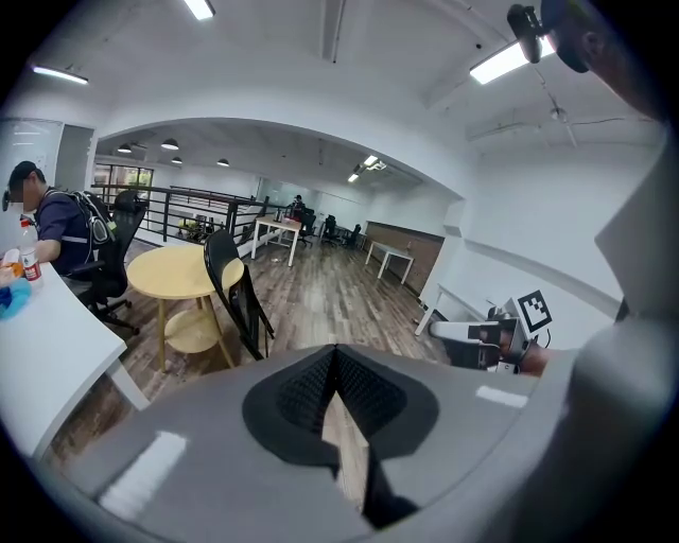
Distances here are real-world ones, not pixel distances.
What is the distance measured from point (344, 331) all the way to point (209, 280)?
139.8cm

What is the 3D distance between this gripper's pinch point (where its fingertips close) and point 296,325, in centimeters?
156.4

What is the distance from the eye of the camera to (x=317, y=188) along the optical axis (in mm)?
5408

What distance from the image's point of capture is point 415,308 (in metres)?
2.775

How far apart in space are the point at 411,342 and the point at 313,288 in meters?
1.528

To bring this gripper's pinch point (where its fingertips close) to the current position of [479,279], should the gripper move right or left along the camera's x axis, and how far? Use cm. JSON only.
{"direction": "right", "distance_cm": 224.3}

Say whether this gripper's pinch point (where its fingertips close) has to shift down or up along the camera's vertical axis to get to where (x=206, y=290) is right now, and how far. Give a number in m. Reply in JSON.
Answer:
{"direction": "down", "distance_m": 0.036}

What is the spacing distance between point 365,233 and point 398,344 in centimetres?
551.1

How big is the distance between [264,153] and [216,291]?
6385 mm

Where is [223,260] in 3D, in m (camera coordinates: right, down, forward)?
(-0.547, -0.035, 0.693)

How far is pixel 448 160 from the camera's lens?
77.19 inches

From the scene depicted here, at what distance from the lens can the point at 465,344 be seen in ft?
0.593

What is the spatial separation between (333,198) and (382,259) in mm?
2945

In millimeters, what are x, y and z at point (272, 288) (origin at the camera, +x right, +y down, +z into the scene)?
(-826, 284, 2018)

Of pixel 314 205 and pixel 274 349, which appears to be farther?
pixel 314 205

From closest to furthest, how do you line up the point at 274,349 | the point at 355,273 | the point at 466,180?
the point at 274,349, the point at 466,180, the point at 355,273

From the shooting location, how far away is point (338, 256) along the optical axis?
4.869 meters

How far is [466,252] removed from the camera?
2.322 metres

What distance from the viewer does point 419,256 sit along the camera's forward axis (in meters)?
3.592

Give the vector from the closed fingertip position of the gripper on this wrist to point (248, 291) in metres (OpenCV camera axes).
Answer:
(-0.589, 0.107, 0.890)

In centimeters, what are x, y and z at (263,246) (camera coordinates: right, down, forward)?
(-169.5, -50.1, 360.9)

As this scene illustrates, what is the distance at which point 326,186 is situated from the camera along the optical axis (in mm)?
5432

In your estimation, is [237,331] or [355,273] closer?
[237,331]

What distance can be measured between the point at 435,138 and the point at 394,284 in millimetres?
3093

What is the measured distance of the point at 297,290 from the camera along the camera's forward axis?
2.219m

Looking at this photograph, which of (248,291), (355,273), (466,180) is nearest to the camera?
(248,291)

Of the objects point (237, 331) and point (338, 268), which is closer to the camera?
point (237, 331)
